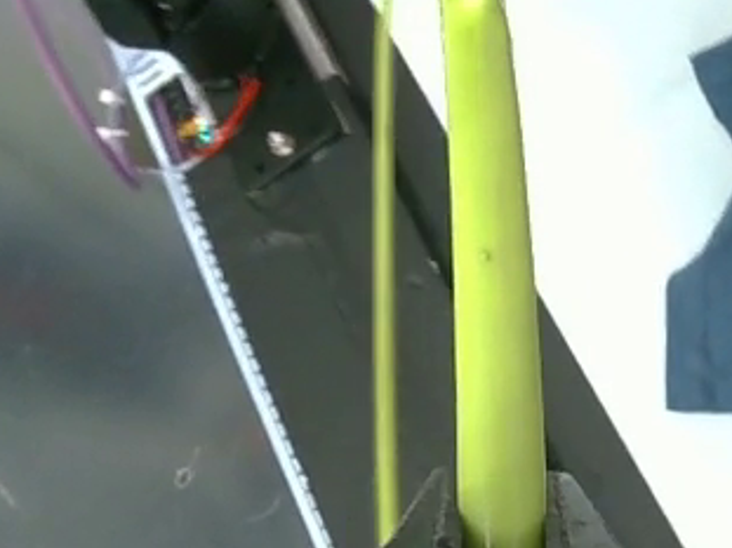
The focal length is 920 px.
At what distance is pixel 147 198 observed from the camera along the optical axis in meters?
0.62

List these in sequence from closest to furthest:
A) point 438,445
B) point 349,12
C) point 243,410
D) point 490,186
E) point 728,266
point 490,186
point 728,266
point 438,445
point 243,410
point 349,12

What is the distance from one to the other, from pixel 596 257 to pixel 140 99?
33.8 centimetres

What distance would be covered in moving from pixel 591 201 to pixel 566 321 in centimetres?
6.4

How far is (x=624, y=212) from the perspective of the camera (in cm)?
45.8

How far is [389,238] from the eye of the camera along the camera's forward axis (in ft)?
1.70

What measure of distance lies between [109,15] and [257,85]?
10.0cm

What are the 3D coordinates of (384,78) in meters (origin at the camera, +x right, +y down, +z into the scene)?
(0.013, -0.113, 0.558)

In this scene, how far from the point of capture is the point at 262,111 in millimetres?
587

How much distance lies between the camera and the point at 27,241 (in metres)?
0.66

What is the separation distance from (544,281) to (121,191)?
301mm

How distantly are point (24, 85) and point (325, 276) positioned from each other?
1.015 ft

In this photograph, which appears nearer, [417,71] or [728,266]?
[728,266]

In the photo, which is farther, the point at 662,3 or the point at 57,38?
the point at 57,38

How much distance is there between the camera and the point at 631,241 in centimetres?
45.3

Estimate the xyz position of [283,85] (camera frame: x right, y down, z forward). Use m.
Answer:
(-0.047, -0.112, 0.583)

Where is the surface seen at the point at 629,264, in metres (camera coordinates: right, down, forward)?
(0.132, -0.005, 0.450)

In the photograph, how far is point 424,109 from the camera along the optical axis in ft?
1.77

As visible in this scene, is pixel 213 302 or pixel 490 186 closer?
pixel 490 186

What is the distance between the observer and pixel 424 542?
0.10 m

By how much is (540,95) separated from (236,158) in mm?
193

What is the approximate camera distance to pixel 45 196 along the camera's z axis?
66.7cm

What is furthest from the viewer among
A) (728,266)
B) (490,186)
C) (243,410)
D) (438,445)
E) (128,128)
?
(128,128)
